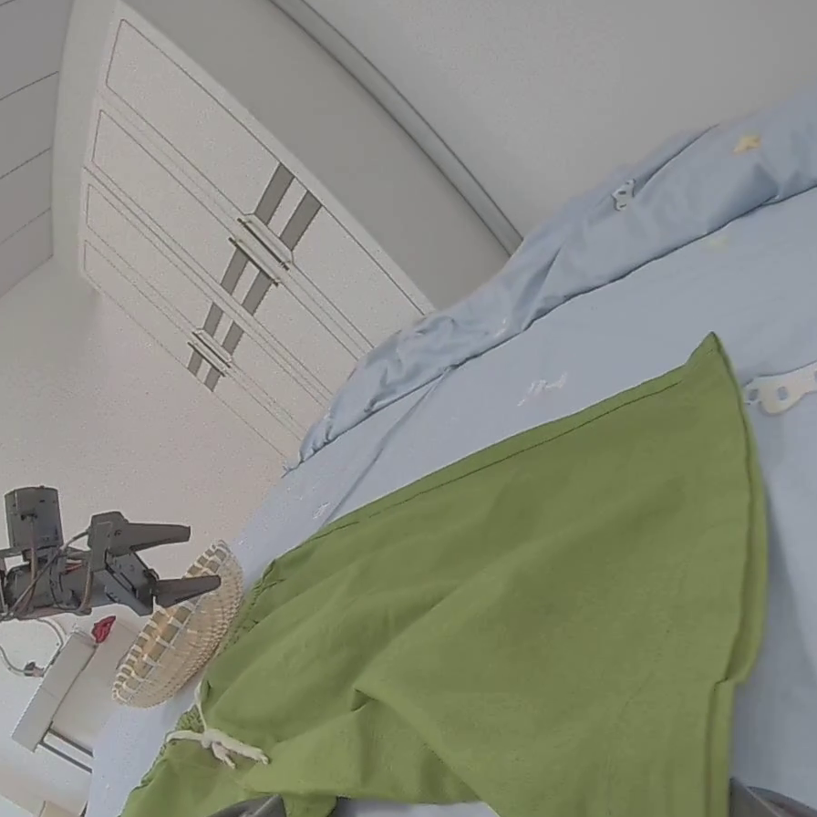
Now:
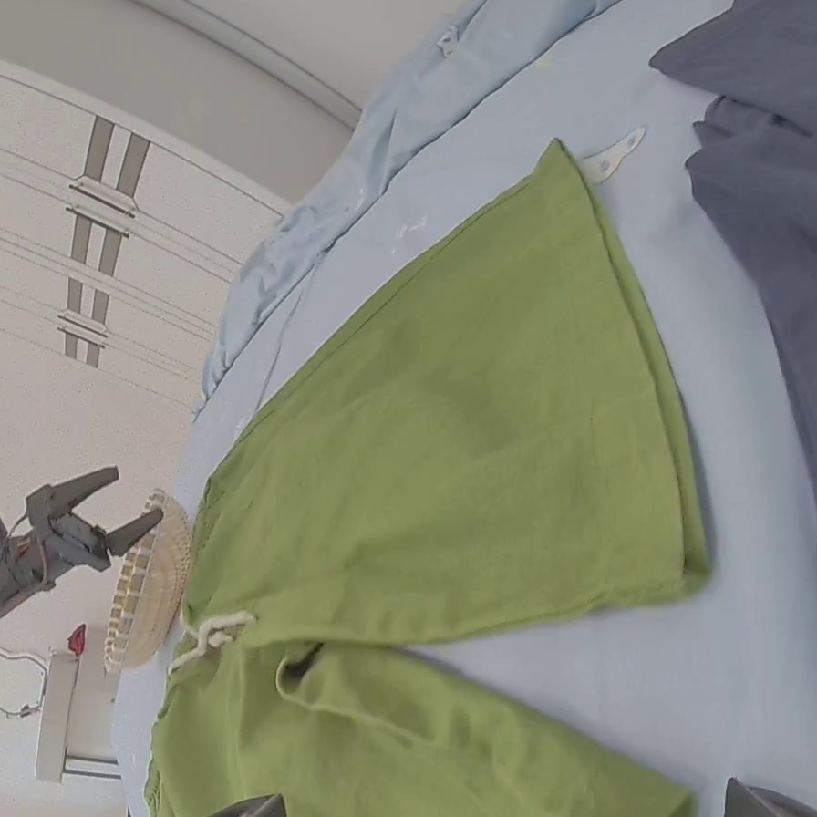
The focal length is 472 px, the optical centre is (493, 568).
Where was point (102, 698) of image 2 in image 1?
[105, 691]
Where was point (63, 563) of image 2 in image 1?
[105, 597]
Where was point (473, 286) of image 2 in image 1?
[609, 492]
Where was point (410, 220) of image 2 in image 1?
[548, 372]
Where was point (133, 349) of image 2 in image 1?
[251, 388]
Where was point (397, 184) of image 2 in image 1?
[540, 326]
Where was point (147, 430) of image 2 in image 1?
[239, 465]
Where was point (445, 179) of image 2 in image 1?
[593, 340]
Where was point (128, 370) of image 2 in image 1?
[240, 405]
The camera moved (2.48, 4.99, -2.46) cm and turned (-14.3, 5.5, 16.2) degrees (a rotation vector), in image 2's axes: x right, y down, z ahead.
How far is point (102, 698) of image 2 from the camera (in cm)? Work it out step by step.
Match in image 1: (105, 691)
Lens distortion: too large to triangulate
Depth ≈ 248.8 cm
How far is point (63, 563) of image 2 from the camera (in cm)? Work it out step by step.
Match in image 1: (105, 597)
Lens distortion: too large to triangulate
Depth ≈ 37.0 cm
